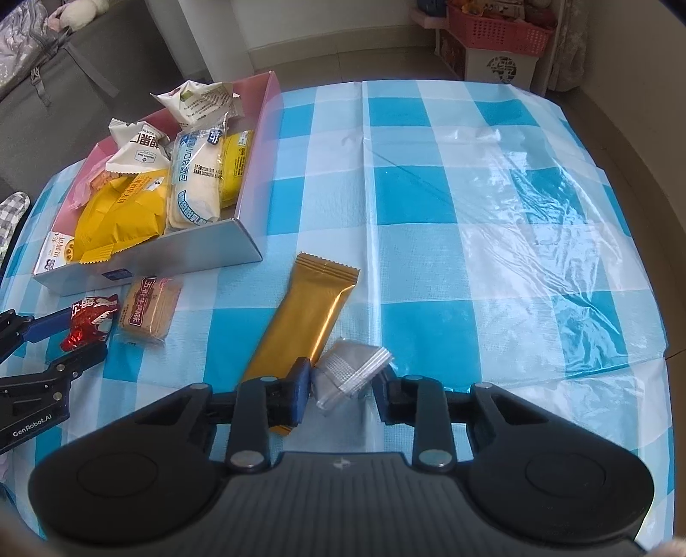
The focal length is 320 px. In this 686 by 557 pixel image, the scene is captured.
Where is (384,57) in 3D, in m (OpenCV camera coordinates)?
(0.160, -0.839, 0.915)

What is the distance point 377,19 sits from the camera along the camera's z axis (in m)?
0.845

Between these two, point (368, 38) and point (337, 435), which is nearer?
point (337, 435)

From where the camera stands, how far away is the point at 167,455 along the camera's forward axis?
0.052 metres

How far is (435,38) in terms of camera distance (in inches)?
35.29

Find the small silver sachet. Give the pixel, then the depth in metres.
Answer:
(350, 371), 0.129 metres

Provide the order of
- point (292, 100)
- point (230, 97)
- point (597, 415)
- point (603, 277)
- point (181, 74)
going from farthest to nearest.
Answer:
point (181, 74) → point (292, 100) → point (230, 97) → point (603, 277) → point (597, 415)

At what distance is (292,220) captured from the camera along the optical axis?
0.224 meters

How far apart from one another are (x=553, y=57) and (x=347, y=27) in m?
0.727

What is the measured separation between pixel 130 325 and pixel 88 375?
8.5 centimetres

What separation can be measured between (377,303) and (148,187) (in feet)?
0.618

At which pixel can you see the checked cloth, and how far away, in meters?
(429, 206), 0.213 meters

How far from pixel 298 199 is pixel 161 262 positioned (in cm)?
11.1

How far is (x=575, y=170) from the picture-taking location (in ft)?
0.687

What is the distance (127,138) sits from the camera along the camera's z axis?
229mm

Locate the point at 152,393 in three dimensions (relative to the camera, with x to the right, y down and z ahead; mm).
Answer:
(-127, 70, 182)

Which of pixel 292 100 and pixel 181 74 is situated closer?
pixel 292 100

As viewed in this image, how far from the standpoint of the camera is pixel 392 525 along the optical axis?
39 mm

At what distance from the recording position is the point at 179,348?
7.62 inches
